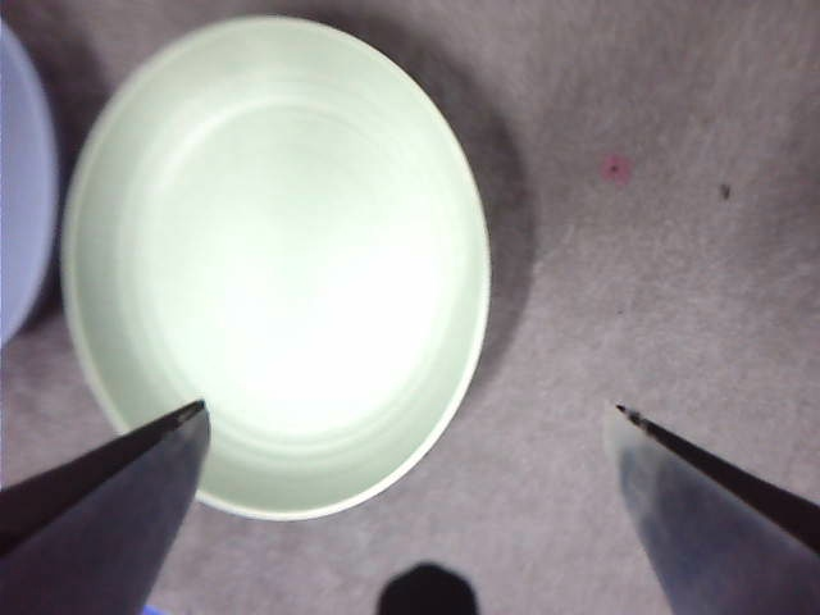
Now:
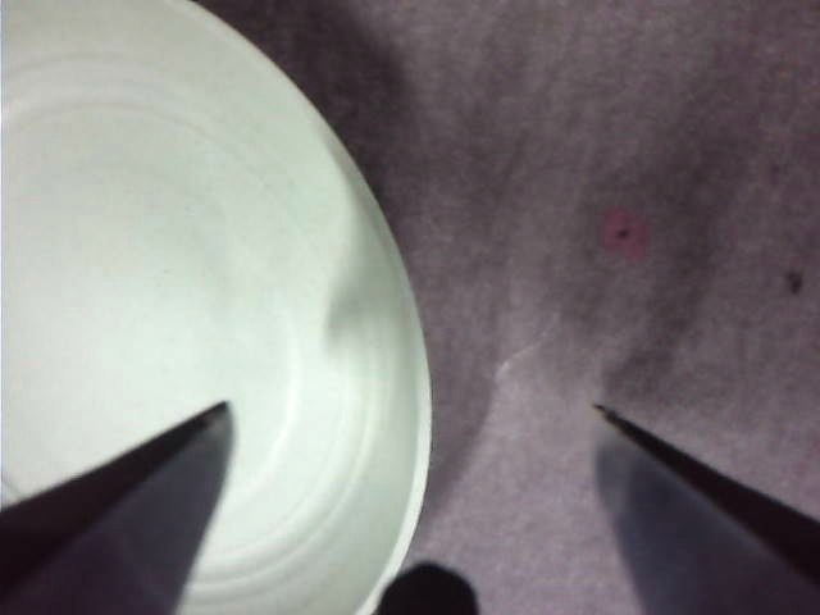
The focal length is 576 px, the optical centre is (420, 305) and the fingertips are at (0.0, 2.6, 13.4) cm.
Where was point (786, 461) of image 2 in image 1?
[732, 315]
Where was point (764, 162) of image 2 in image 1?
[699, 117]
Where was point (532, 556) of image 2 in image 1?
[560, 405]
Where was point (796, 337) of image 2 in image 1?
[730, 228]
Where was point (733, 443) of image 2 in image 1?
[696, 305]
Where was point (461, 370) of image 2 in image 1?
[510, 271]
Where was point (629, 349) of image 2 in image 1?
[620, 244]
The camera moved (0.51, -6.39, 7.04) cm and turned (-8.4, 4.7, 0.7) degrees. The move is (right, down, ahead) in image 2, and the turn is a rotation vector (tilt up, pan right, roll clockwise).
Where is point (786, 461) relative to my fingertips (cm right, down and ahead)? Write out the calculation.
Same point in image 1: (732, 315)
Lens distortion: small
Corrected for the turn = (732, 315) rotated by (8.4, -4.7, -0.7) degrees = (675, 228)
Shift in y = 228 - 461 = -233 px
Pixels from centre = 228 - 305 = -77 px
Depth = (focal length × move down - pixels from centre × move ahead) / shift = (576 × (-6.39) - (-77) × 7.04) / (-233) = (-3680.64 - (-542.08)) / (-233) = -3138.56 / (-233) = 13.5 cm
Right of the camera = (x - centre x) × depth / focal length = (786 - 420) × 13.5 / 576 = 8.6 cm
Down from the camera = (y - centre y) × depth / focal length = (461 - 305) × 13.5 / 576 = 3.7 cm
From the fingertips = (right, down, depth) - fingertips = (8.6, 3.7, 13.5) - (0.0, 2.6, 13.4) = (8.6, 1.1, 0.1) cm
Between the fingers? no
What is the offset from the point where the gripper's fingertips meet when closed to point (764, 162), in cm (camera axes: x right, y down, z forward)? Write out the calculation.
Same point in image 1: (699, 117)
Lens distortion: small
Corrected for the turn = (699, 117) rotated by (8.4, -4.7, -0.7) degrees = (655, 24)
Shift in y = 24 - 162 = -138 px
Pixels from centre = 24 - 305 = -281 px
Depth = (focal length × move down - pixels from centre × move ahead) / shift = (576 × (-6.39) - (-281) × 7.04) / (-138) = (-3680.64 - (-1978.24)) / (-138) = -1702.4 / (-138) = 12.3 cm
Right of the camera = (x - centre x) × depth / focal length = (764 - 420) × 12.3 / 576 = 7.3 cm
Down from the camera = (y - centre y) × depth / focal length = (162 - 305) × 12.3 / 576 = -3.1 cm
From the fingertips = (right, down, depth) - fingertips = (7.3, -3.1, 12.3) - (0.0, 2.6, 13.4) = (7.3, -5.7, -1.1) cm
Between the fingers? no
